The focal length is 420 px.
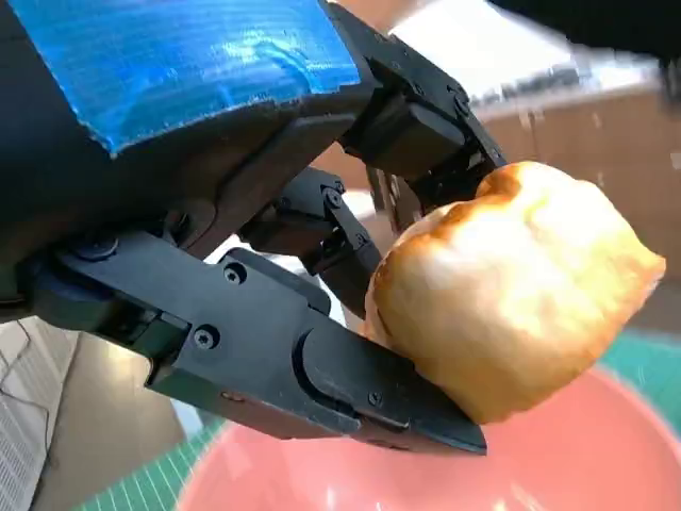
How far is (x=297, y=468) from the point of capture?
237 mm

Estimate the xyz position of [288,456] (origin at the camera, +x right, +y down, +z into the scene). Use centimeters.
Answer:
(-2.8, 11.2, 23.5)

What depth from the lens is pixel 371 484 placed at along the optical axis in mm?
250

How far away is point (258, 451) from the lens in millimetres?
219

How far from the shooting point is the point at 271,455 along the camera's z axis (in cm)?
22.7

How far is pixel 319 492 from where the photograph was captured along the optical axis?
239 millimetres

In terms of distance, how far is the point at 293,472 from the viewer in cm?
23.4

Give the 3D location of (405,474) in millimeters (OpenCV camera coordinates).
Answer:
(41, 132, 253)

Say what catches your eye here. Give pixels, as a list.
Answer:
- roll (510,302)

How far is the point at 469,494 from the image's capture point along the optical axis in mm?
237

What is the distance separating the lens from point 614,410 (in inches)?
7.11
